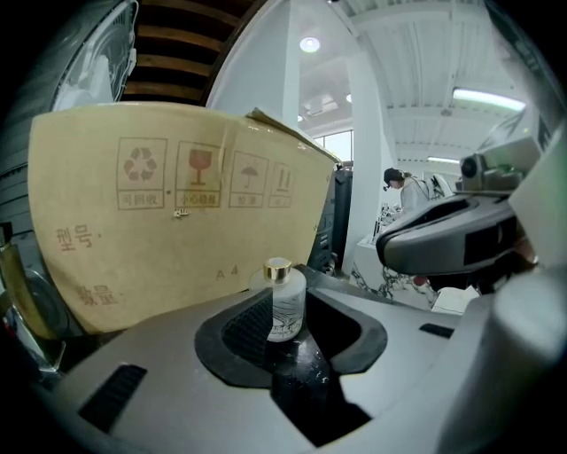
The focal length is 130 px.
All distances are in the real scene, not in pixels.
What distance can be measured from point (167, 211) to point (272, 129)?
0.528 feet

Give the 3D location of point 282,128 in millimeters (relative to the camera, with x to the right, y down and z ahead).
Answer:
(-5, -137, 164)

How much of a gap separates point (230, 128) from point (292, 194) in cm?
14.0

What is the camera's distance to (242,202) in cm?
16.6

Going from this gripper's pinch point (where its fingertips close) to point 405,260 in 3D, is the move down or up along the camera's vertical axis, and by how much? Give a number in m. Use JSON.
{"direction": "up", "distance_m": 0.031}

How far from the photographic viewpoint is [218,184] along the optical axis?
0.137 m

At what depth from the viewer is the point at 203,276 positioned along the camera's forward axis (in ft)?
0.518

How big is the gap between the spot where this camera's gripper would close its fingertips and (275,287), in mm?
35

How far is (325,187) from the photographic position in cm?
30.5

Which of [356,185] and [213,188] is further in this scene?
[356,185]

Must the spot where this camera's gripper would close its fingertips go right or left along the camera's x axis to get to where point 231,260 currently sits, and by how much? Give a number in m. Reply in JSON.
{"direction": "left", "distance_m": 0.087}

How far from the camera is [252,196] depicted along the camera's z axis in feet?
0.570

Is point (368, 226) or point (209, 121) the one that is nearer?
point (209, 121)

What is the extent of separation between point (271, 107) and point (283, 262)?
65.9 centimetres

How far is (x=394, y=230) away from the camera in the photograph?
8.0cm

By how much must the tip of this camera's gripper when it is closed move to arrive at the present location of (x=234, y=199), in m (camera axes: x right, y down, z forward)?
(-0.071, -0.084, 0.047)

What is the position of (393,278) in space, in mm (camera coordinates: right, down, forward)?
(505, 252, 500)

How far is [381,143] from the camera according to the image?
2.747 feet

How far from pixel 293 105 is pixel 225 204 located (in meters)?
0.595

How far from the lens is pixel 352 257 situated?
1166mm

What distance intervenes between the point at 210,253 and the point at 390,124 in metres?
3.612

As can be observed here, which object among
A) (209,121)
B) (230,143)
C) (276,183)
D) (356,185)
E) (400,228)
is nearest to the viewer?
(400,228)

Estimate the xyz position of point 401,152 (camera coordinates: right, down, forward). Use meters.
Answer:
(3.898, -2.458, 3.311)

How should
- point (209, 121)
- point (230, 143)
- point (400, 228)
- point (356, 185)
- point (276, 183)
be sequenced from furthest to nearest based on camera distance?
point (356, 185)
point (276, 183)
point (230, 143)
point (209, 121)
point (400, 228)

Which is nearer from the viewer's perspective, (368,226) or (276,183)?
(276,183)

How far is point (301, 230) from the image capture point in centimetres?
29.1
